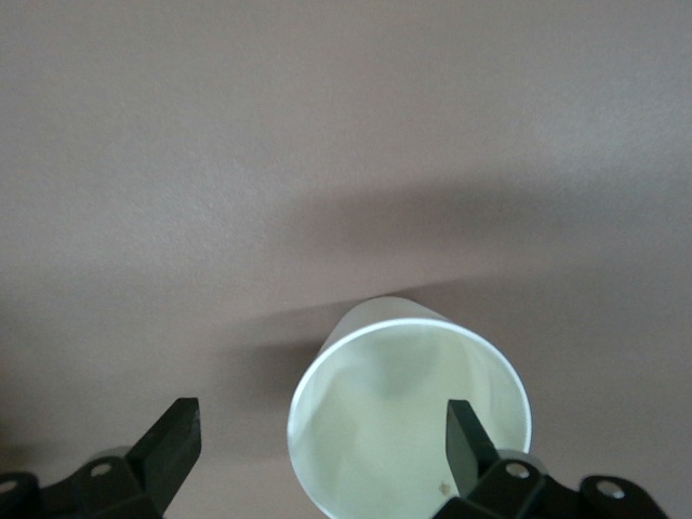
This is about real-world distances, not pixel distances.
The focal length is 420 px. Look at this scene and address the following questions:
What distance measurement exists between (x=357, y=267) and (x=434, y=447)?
8.9 cm

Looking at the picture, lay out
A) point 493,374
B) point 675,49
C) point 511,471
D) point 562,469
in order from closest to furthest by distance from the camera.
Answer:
point 511,471
point 493,374
point 675,49
point 562,469

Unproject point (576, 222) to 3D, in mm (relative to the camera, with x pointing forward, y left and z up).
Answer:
(208, -114, 21)

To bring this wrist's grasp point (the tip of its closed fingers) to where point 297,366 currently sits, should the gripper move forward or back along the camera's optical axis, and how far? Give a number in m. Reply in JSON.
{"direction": "forward", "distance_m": 0.053}

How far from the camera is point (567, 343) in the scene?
216 mm

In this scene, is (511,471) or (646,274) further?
(646,274)

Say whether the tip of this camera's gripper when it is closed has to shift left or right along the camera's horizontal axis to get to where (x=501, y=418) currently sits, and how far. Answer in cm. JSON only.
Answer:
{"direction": "right", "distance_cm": 6.6}

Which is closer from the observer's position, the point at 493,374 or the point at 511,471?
the point at 511,471

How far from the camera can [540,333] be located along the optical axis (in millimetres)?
215

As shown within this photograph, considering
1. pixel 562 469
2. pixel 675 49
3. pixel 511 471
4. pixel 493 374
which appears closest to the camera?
pixel 511 471

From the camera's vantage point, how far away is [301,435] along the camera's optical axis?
14.5 cm

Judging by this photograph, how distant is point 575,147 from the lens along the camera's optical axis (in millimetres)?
204

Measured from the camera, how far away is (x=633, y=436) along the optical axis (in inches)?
8.74

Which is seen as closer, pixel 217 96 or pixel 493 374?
pixel 493 374

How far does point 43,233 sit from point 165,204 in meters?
0.064

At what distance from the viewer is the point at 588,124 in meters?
0.203

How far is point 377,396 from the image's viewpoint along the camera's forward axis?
0.210 m

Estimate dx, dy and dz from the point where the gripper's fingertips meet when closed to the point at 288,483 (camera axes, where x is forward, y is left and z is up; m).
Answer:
(0.060, 0.023, -0.056)

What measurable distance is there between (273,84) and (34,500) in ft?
0.585

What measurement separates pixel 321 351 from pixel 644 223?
179mm

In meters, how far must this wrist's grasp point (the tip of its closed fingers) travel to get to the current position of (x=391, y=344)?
0.061

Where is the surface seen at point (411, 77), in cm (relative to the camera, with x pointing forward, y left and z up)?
(20.0, -3.0, 9.0)

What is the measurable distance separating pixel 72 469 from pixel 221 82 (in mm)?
217

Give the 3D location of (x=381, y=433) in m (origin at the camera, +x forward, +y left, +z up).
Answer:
(0.189, -0.014, -0.077)

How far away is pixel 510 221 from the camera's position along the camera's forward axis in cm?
20.8

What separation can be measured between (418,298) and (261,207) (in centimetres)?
9.1

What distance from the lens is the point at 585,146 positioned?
20.4 cm
